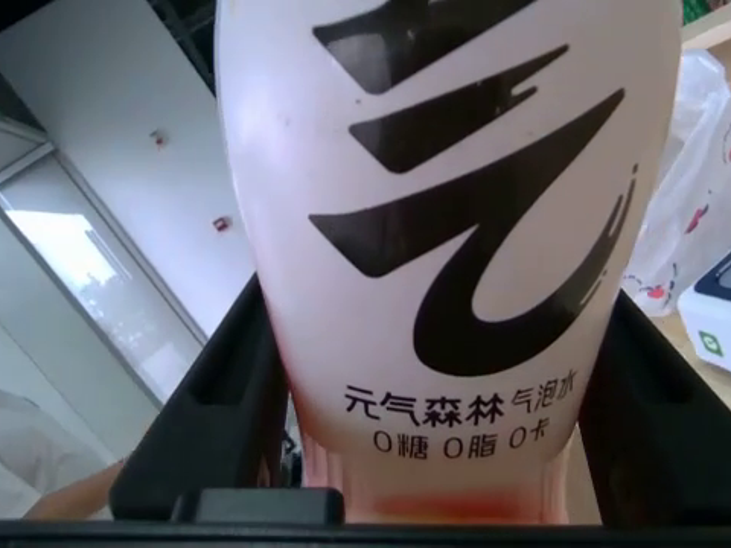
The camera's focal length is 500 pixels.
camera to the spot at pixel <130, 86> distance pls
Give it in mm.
Its depth is about 3311 mm.
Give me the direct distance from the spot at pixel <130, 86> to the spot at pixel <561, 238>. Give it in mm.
Somewhere around 3804 mm.
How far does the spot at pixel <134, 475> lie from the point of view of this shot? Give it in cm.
It's 7 cm away.
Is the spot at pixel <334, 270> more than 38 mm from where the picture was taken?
yes
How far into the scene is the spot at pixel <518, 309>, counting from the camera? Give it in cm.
7 cm, roughly.
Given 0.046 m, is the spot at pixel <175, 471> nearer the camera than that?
no
